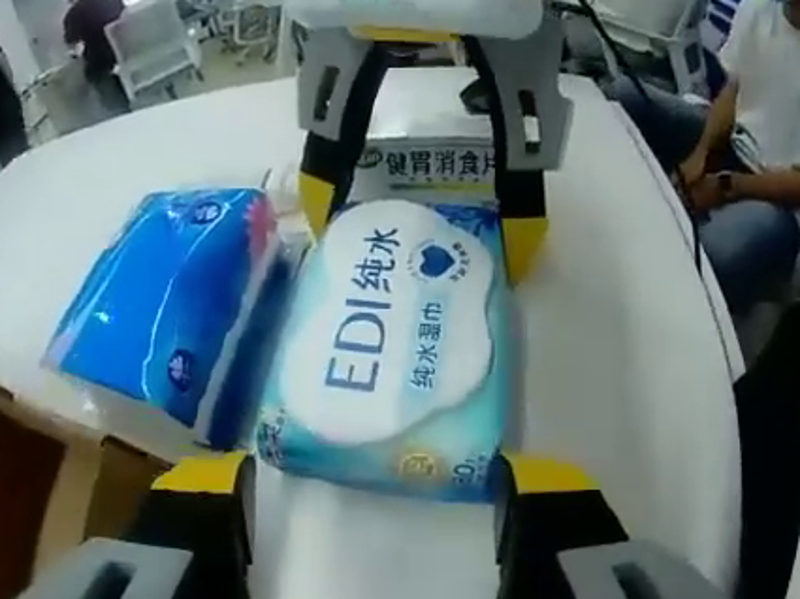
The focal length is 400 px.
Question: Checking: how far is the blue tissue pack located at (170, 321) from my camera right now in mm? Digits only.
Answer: 160

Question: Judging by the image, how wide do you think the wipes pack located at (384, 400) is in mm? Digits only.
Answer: 85

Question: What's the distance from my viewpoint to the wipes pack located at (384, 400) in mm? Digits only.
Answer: 128

